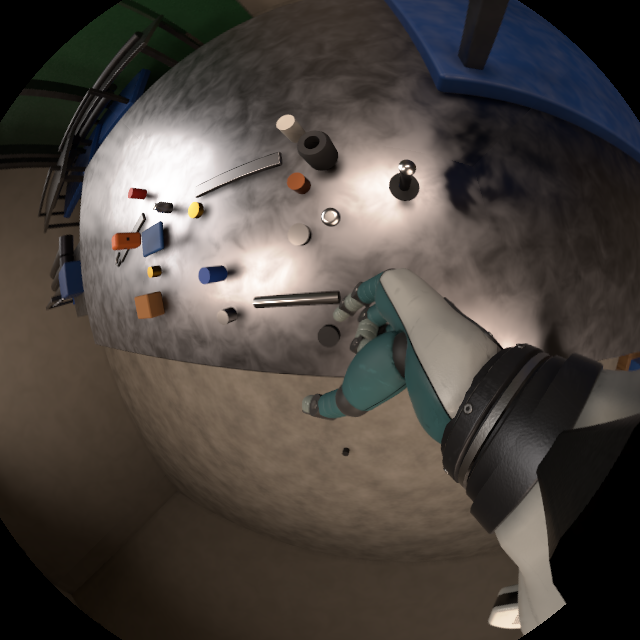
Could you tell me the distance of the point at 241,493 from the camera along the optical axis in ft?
7.353

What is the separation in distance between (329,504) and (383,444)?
1.129 metres

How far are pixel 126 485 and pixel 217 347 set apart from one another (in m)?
5.006

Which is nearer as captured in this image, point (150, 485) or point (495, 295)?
point (495, 295)

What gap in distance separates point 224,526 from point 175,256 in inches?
195.24

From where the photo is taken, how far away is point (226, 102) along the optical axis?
0.970ft

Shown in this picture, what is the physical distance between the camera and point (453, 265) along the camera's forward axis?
277mm

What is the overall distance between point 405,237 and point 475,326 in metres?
0.251

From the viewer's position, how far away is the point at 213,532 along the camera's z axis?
2.588 metres

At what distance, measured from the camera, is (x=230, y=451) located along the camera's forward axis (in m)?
1.959

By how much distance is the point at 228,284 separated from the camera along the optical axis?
396 millimetres

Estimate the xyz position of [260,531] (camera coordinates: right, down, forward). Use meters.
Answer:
(-1.039, 3.693, 2.633)

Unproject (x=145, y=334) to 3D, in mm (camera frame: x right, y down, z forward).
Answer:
(-525, 44, 540)

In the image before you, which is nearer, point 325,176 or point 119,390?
point 325,176

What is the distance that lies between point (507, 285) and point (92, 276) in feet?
4.458

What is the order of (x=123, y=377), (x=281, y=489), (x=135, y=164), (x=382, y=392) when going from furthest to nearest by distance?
(x=123, y=377)
(x=281, y=489)
(x=135, y=164)
(x=382, y=392)

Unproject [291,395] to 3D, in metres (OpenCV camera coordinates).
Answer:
(-0.195, 0.518, 1.488)

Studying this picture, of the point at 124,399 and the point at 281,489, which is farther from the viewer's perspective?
the point at 124,399

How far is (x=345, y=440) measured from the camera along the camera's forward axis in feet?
4.795

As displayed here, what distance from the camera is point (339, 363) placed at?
14.53 inches

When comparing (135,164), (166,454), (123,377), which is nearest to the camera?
(135,164)

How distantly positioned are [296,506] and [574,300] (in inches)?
112.23

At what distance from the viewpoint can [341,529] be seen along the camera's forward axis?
74.53 inches
